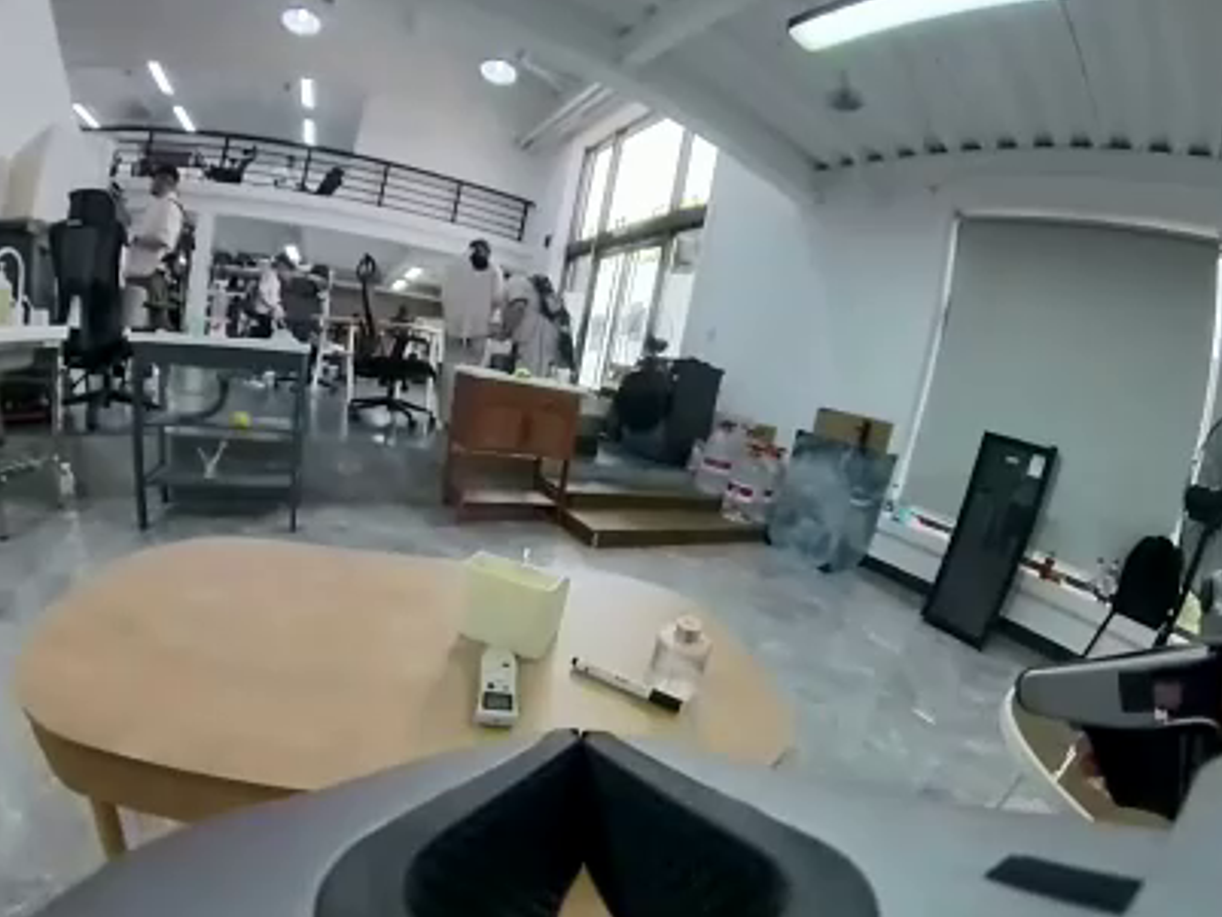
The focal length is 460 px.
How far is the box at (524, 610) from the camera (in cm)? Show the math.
Physical size: about 11.7 cm
Endpoints: (468, 592), (557, 622)
Apparent size = sqrt((557 - 468)^2 + (622 - 592)^2) = 94 px
Depth = focal length * physical size / apparent size = 460 * 11.7 / 94 = 57.3 cm
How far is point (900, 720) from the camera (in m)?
1.261
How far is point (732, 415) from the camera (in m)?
3.901
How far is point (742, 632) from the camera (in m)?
1.717
